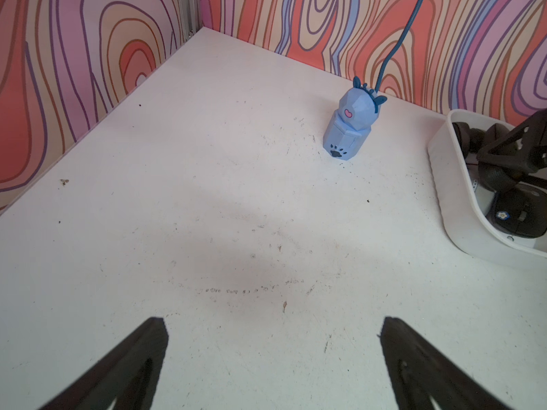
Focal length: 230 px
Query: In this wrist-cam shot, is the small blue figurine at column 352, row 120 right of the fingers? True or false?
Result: true
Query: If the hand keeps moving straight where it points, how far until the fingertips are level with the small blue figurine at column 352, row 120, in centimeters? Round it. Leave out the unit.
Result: 28
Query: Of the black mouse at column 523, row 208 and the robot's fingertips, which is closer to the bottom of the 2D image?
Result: the robot's fingertips
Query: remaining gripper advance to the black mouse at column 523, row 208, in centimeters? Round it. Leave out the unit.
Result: 22
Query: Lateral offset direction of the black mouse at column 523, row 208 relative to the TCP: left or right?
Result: right
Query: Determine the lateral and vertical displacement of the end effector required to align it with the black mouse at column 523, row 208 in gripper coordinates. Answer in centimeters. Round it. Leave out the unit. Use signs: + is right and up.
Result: 35, -6
